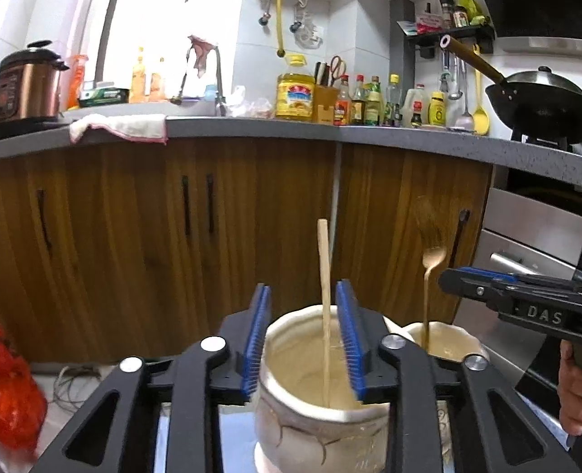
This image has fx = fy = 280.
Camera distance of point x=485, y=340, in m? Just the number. 0.412
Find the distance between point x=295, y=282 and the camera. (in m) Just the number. 0.888
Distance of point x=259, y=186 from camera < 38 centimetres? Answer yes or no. No.
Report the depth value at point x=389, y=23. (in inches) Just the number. 39.3
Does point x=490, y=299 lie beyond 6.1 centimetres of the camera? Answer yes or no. Yes.
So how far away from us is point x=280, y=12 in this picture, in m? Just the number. 1.001
